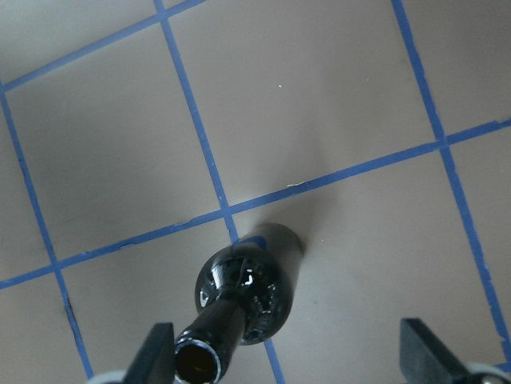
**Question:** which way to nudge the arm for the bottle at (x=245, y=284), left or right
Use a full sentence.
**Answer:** In the photo, the bottle at (x=245, y=284) is found to the left of the gripper.

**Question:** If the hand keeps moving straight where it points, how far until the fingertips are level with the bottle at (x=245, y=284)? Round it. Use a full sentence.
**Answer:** In the pointing direction, the distance still to close between the jaws and the bottle at (x=245, y=284) is 0.09 metres.

